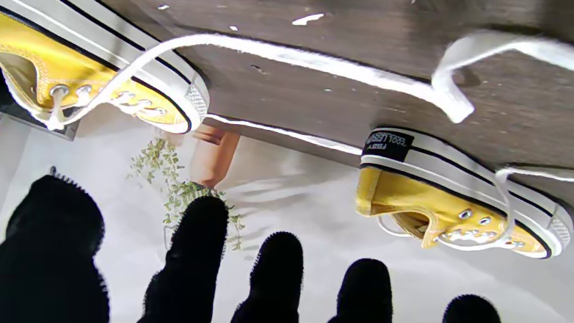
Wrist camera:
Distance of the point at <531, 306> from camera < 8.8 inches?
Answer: nope
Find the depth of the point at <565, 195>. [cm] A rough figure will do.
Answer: roughly 32 centimeters
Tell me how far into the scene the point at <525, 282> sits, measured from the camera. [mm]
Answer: roughly 458 millimeters
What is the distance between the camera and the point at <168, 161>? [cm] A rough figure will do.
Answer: roughly 71 centimeters
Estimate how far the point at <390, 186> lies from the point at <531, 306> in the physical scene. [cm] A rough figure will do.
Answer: roughly 28 centimeters
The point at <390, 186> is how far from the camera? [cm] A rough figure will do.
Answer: roughly 28 centimeters
